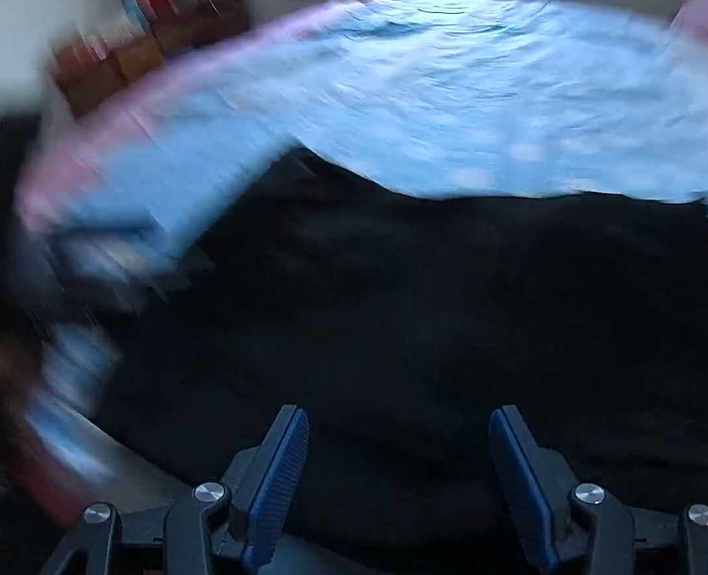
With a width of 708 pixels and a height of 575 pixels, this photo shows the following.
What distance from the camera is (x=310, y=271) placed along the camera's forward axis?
21.7 centimetres

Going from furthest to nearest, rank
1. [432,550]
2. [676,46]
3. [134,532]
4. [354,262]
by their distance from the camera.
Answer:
[676,46] > [354,262] > [432,550] > [134,532]

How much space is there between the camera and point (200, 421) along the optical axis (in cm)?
17.5

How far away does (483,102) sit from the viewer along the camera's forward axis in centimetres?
38.6

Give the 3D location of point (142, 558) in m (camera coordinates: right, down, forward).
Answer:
(-0.046, 0.054, 0.061)

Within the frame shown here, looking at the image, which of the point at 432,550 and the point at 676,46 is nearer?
the point at 432,550

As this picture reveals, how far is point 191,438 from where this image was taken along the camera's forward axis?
0.553 ft

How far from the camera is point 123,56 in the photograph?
4.770 feet

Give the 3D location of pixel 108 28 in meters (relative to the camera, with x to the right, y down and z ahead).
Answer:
(-1.369, -1.403, 1.541)

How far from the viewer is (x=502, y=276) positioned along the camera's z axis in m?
0.188

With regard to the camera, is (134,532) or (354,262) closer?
(134,532)

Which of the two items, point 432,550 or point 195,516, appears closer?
point 195,516

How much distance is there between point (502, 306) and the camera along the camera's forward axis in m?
0.178

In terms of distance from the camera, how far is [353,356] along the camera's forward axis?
18.2cm

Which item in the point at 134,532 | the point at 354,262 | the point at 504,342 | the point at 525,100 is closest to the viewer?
the point at 134,532

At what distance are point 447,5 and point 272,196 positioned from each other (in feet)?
3.635

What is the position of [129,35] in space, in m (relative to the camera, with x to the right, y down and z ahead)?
(-1.158, -1.264, 1.501)

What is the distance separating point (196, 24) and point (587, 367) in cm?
251.5

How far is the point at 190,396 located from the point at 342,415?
0.081 meters

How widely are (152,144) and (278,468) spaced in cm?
57.3

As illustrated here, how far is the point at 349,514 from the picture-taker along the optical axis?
0.444 feet

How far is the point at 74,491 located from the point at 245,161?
0.335m

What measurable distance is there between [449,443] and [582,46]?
0.717 metres
